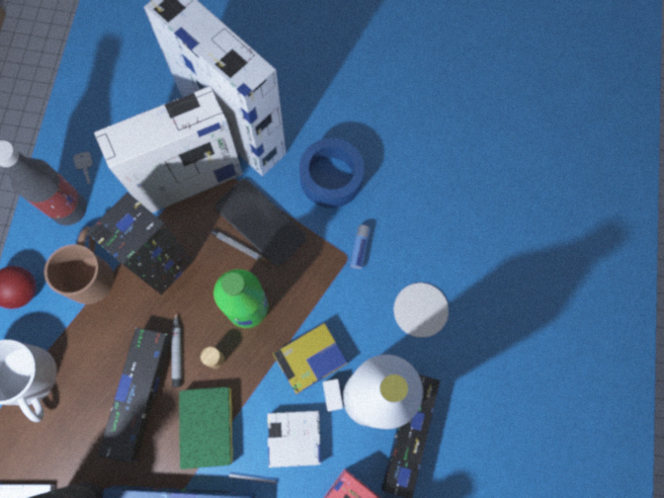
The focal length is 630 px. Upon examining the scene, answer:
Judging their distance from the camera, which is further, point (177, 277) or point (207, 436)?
point (177, 277)

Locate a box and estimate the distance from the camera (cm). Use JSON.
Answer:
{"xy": [134, 395], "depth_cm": 94.1}

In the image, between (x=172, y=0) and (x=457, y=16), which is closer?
(x=172, y=0)

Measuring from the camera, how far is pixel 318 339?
0.978m

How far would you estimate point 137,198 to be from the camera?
3.222 ft

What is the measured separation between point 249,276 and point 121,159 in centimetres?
23.4

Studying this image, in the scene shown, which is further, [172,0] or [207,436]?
[207,436]

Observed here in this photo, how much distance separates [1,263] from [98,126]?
27.5cm

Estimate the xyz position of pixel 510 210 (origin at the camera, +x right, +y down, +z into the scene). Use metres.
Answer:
(0.306, -0.065, 1.073)

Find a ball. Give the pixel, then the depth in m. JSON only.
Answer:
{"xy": [12, 287], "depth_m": 0.956}

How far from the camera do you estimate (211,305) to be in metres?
1.017

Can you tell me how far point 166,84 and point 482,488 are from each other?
85.4cm

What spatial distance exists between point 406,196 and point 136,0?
2.007 ft

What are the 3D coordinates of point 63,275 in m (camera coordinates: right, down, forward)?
(-0.425, 0.041, 1.010)

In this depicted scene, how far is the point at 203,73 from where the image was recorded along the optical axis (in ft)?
2.869

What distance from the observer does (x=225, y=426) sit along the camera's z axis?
941mm

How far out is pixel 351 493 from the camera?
886 millimetres

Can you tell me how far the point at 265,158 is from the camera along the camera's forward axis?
102.8 cm

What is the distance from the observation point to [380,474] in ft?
3.141
